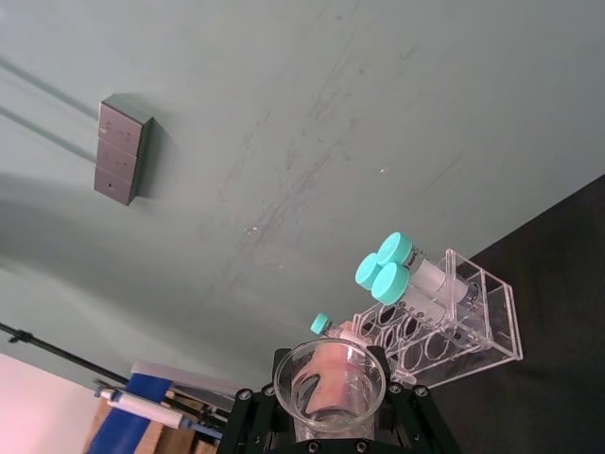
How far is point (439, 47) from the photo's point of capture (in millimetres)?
528

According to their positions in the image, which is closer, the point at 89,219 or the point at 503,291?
the point at 503,291

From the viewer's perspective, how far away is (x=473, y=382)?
1.075ft

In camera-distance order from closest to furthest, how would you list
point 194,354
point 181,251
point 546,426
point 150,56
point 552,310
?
1. point 546,426
2. point 552,310
3. point 150,56
4. point 181,251
5. point 194,354

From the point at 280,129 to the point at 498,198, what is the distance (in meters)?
0.416

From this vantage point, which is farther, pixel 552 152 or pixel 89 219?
pixel 89 219

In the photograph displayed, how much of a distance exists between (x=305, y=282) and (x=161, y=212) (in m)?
0.412

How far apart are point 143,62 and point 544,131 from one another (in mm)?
681

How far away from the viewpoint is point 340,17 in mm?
533

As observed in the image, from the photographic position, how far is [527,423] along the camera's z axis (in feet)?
0.876

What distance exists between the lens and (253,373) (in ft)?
4.914

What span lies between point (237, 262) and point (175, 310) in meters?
0.436

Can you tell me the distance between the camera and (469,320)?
0.297m

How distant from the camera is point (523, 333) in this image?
12.05 inches

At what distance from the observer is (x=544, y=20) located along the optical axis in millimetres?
477

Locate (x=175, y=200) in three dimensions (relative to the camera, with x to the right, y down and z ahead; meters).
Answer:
(-0.305, -0.065, 0.896)

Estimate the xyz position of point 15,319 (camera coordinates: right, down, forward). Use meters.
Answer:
(-1.373, 0.438, 1.768)

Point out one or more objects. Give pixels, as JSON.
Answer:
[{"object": "beaker", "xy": [330, 377]}, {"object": "clear tube rack", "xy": [465, 331]}]
